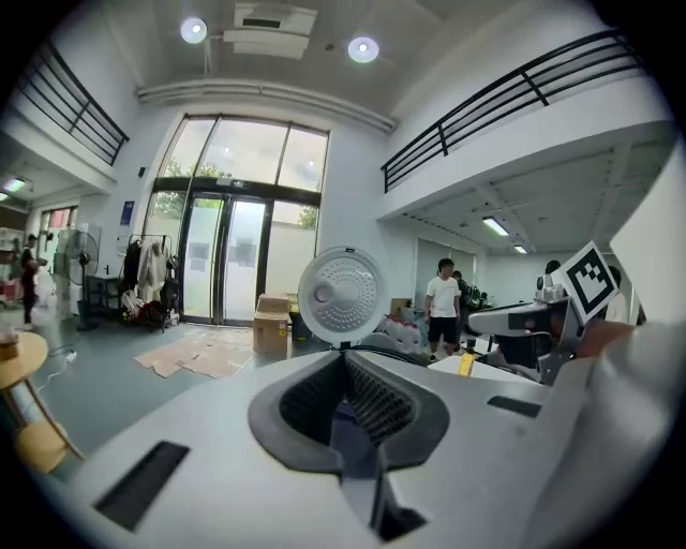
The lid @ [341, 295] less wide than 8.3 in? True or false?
False

